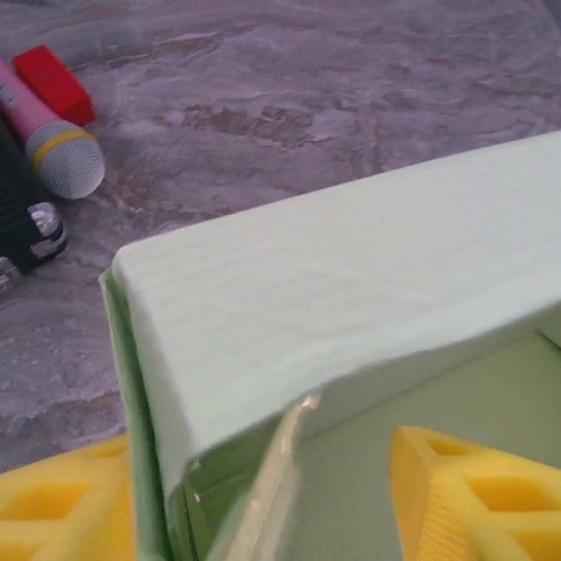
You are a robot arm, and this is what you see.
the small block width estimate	33 mm
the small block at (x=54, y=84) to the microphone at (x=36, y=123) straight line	45 mm
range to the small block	353 mm
